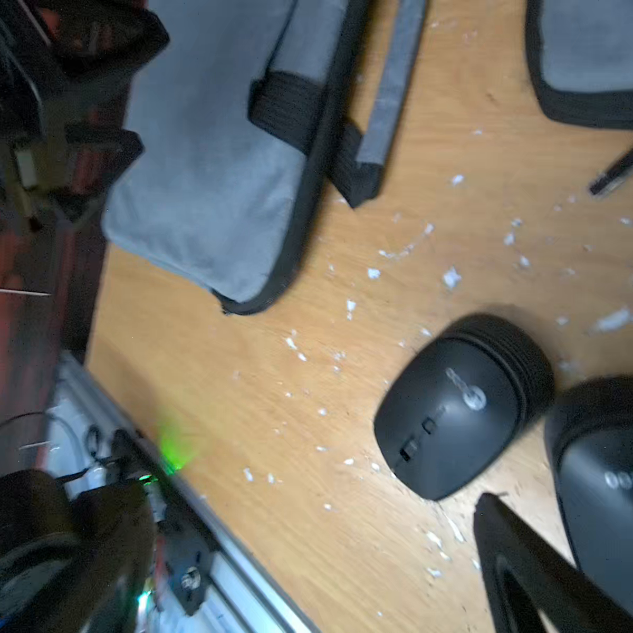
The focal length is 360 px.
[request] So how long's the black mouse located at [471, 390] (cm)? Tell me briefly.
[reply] Around 9.1 cm, longest side.
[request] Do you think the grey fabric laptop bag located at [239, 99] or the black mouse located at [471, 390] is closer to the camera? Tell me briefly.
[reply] That would be the black mouse.
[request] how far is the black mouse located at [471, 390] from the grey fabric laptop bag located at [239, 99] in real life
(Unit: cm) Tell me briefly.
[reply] Roughly 24.4 cm in a straight line.
